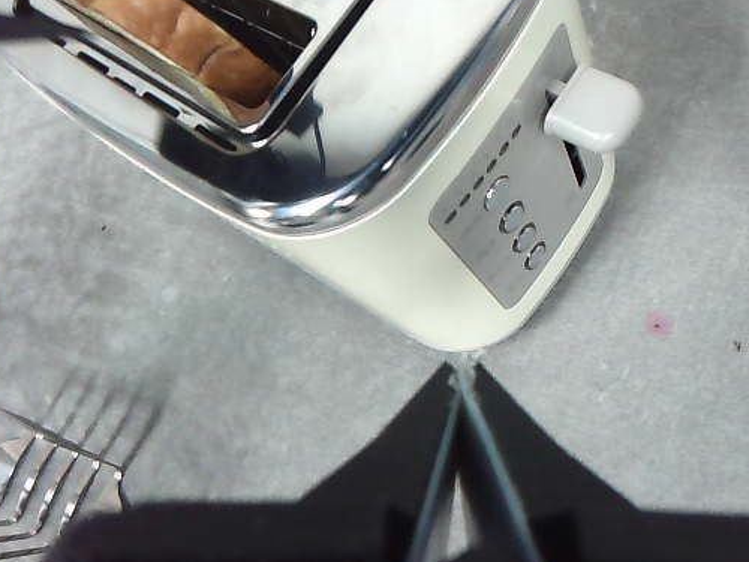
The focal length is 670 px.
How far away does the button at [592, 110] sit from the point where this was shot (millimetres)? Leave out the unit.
239
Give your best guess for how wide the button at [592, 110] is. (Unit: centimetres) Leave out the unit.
3
